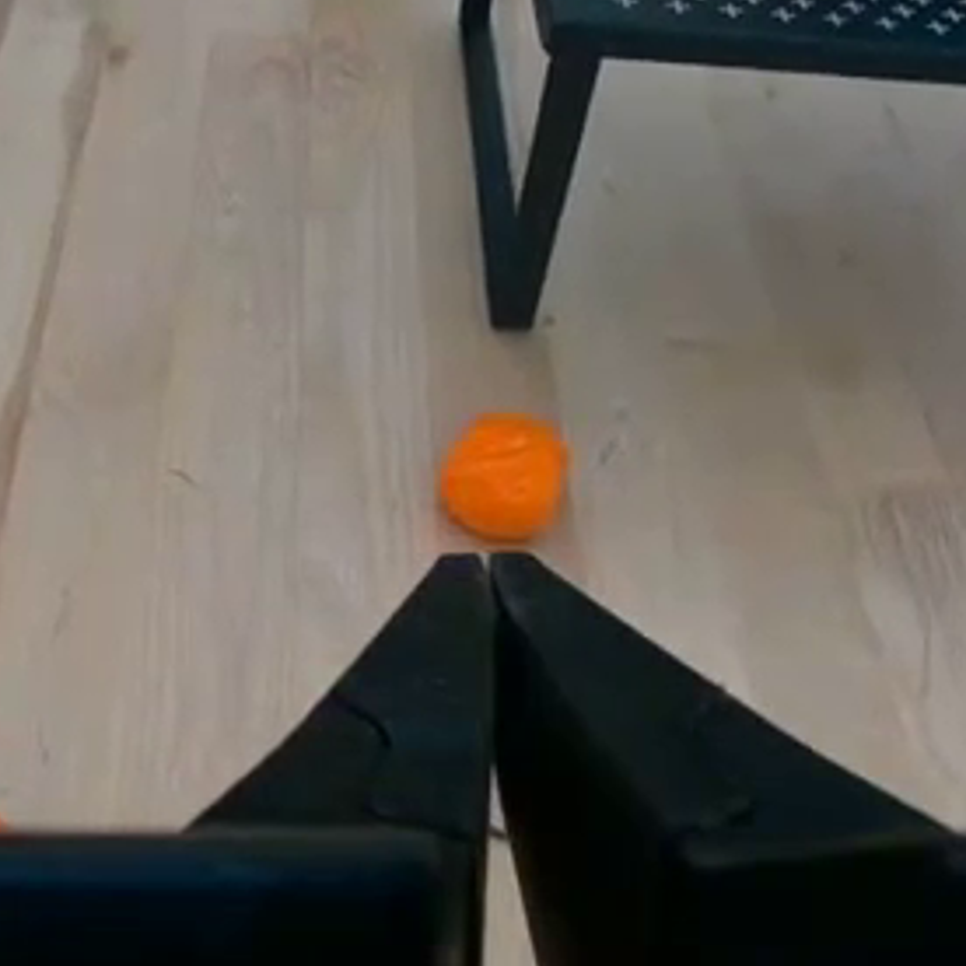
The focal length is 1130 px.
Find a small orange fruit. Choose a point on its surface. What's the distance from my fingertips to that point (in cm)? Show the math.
Where the fingertips would meet: pixel (478, 598), depth ≈ 10.9 cm
Small orange fruit: pixel (498, 470), depth ≈ 35.9 cm
Forward = object depth - fingertip depth = 35.9 - 10.9 = 25.0 cm
Right of the fingertips ≈ 3.1 cm
Down from the fingertips ≈ 0.2 cm
Straight-line distance = √(forward² + right² + down²) = √(25.0² + 3.1² + 0.2²) = 25.2 cm
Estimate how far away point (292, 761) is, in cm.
6.5
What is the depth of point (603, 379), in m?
0.421
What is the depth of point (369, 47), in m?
0.537
